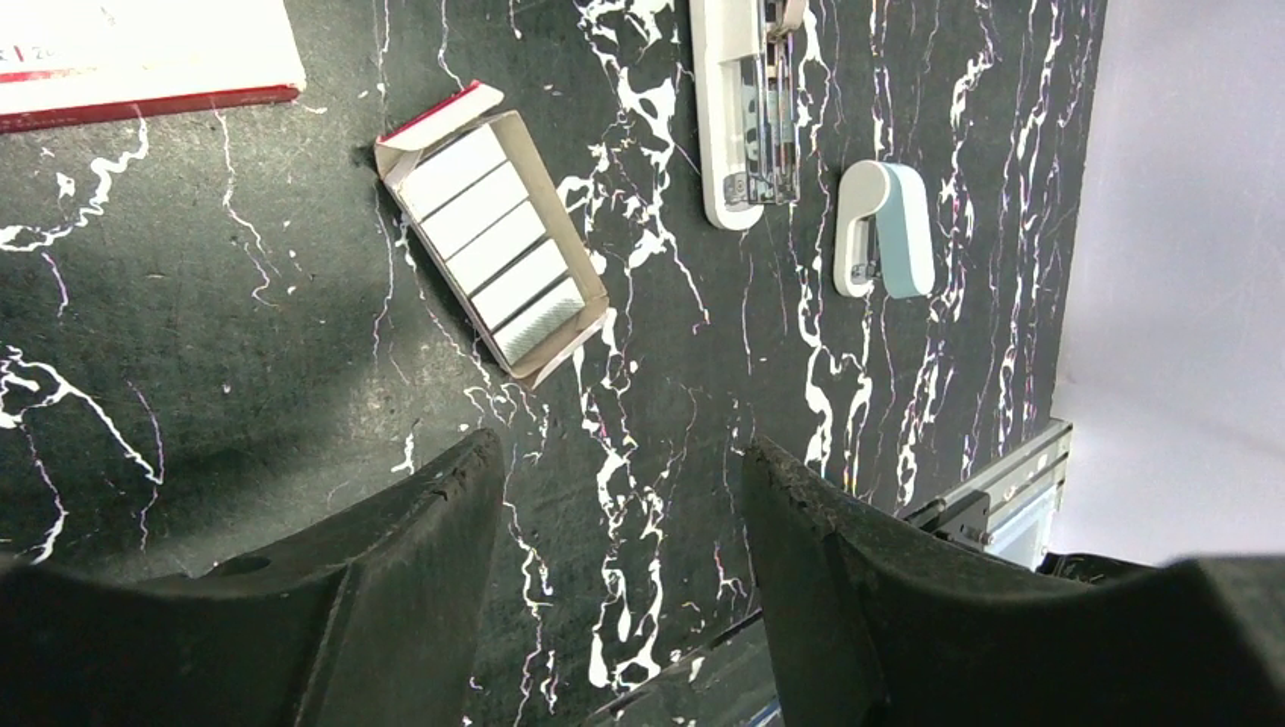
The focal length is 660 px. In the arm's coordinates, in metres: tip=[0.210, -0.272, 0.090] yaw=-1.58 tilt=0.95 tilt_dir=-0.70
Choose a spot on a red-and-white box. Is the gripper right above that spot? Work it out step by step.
Red-and-white box: at (109, 59)
Where the gripper would land: (460, 389)
Gap right in the image ≈ -0.080 m
Gap up in the image ≈ 0.081 m
Image right, in the arm's axes = (cos(yaw), sin(yaw)) = (cos(-1.58), sin(-1.58)) = (-0.009, -1.000)
Image up, in the arm's axes = (-sin(yaw), cos(yaw)) = (1.000, -0.009)
Move = gap right × image right + gap up × image up = -0.080 × (-0.009, -1.000) + 0.081 × (1.000, -0.009) = (0.082, 0.079) m
Target = tip + move = (0.210, -0.272) + (0.082, 0.079) = (0.292, -0.193) m
Distance to move = √(0.082² + 0.079²) = 0.114 m
Lined up (within 0.02 m)? 0.114 ≥ 0.02, so no
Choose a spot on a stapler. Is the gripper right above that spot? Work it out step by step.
Stapler: at (881, 188)
Where the gripper would land: (460, 389)
Gap right in the image ≈ 0.201 m
Gap up in the image ≈ 0.070 m
Image right, in the arm's axes = (cos(yaw), sin(yaw)) = (cos(-1.58), sin(-1.58)) = (-0.009, -1.000)
Image up, in the arm's axes = (-sin(yaw), cos(yaw)) = (1.000, -0.009)
Move = gap right × image right + gap up × image up = 0.201 × (-0.009, -1.000) + 0.070 × (1.000, -0.009) = (0.068, -0.202) m
Target = tip + move = (0.210, -0.272) + (0.068, -0.202) = (0.278, -0.474) m
Distance to move = √(0.068² + (-0.202)²) = 0.213 m
Lined up (within 0.02 m)? 0.213 ≥ 0.02, so no
